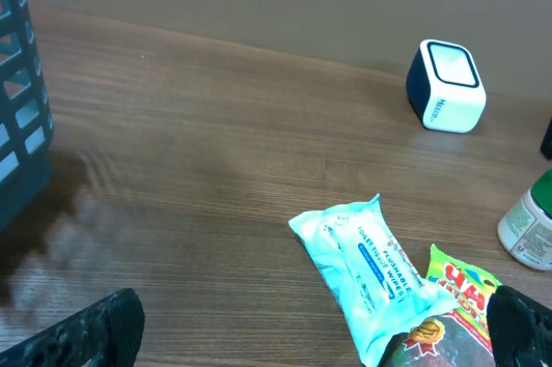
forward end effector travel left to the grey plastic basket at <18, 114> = 14.4 cm.
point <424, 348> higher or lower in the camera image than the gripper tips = Lower.
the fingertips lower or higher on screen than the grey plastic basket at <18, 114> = Lower.
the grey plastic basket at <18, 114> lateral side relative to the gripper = Left.
